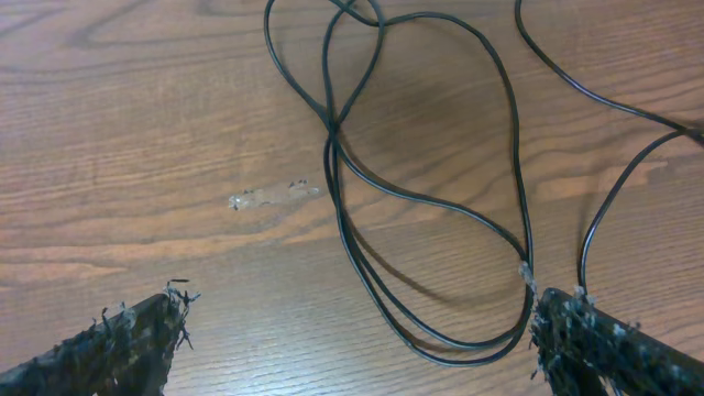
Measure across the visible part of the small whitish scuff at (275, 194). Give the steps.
Real size: about 8.0 cm
Edge pixels: (229, 202), (316, 187)
Size in pixels = sqrt((316 - 229)^2 + (202 - 187)^2) = 88 px
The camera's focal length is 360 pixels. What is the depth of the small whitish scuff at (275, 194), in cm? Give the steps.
Distance = focal length * real size / size in pixels = 360 * 8.0 / 88 = 32.7 cm
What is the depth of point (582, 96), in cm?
33.0
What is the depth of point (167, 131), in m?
0.342
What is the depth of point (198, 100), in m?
0.347
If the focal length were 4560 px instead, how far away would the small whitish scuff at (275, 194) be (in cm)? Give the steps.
Distance = focal length * real size / size in pixels = 4560 * 8.0 / 88 = 414.5 cm
